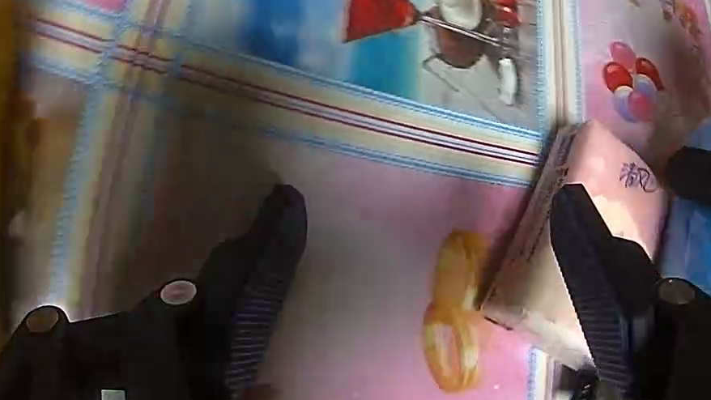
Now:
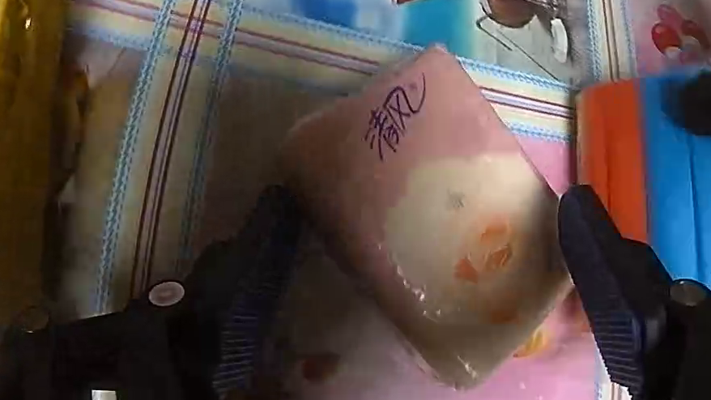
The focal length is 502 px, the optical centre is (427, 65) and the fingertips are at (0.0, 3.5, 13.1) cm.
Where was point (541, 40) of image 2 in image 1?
[488, 82]
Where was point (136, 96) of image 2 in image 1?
[82, 132]
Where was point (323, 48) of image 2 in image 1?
[267, 88]
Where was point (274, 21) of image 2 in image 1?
[219, 58]
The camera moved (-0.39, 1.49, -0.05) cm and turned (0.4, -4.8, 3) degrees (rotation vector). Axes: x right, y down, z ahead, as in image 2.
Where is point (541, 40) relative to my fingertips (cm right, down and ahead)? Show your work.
Same point in image 1: (488, 82)
Lens distortion: small
With the camera's turn undone = (488, 82) rotated by (-0.4, 4.8, -3) degrees = (532, 81)
Disparity in y = 81 - 40 = 41 px
Pixels from centre = 81 - 65 = 16 px
Depth = (focal length * move down - pixels from centre * move ahead) / disparity = (502 * 1.49 - 16 * (-0.05)) / 41 = (747.98 - (-0.8)) / 41 = 748.78 / 41 = 18.3 cm
Right of the camera = (x - centre x) * depth / focal length = (541 - 427) * 18.3 / 502 = 4.2 cm
Down from the camera = (y - centre y) * depth / focal length = (40 - 65) * 18.3 / 502 = -0.9 cm
Offset = (right, down, depth) - fingertips = (4.2, -0.9, 18.3) - (0.0, 3.5, 13.1) = (4.2, -4.4, 5.2) cm
Between the fingers? no
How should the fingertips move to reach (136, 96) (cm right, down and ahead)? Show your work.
Same point in image 1: (82, 132)
Lens distortion: too large to triangulate
Depth ~ 11.8 cm
Right of the camera ~ -7.8 cm
Down from the camera ~ 0.8 cm
Offset = (right, down, depth) - fingertips = (-7.8, 0.8, 11.8) - (0.0, 3.5, 13.1) = (-7.8, -2.7, -1.3) cm
Between the fingers? no
